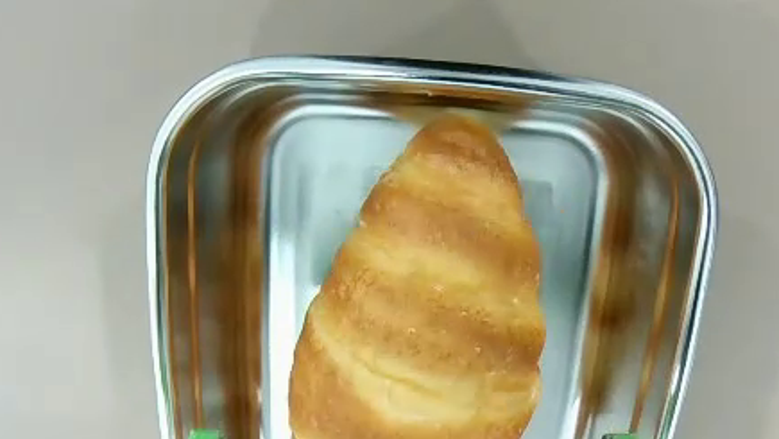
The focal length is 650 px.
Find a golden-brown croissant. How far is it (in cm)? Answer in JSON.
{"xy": [421, 341], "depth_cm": 15.5}
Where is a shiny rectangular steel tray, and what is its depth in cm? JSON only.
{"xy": [205, 135], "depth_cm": 14.8}
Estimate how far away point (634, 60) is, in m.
0.18
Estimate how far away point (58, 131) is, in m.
0.19
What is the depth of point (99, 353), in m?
0.21
